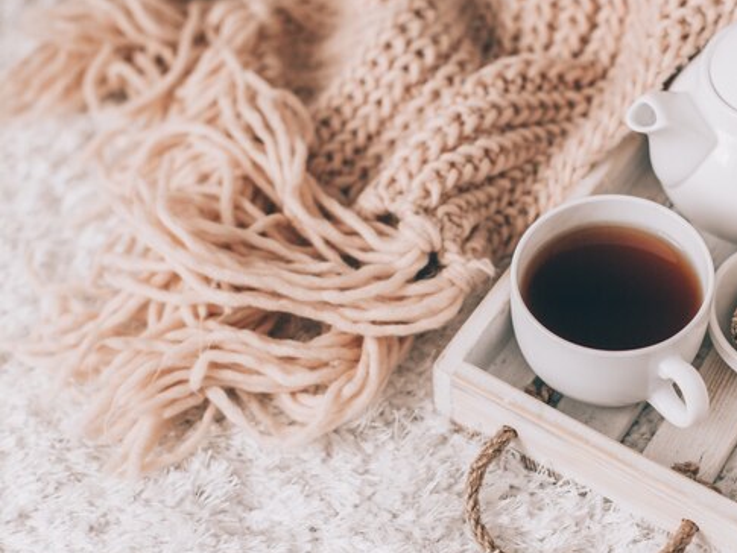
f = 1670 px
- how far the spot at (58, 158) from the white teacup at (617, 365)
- Straight line: 0.45 m.
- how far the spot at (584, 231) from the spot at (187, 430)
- Straight line: 0.27 m.
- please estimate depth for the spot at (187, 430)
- The camera is 0.99 m from the spot at (187, 430).
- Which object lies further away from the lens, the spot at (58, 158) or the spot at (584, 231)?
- The spot at (58, 158) is further away.
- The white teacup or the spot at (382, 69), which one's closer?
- The white teacup.
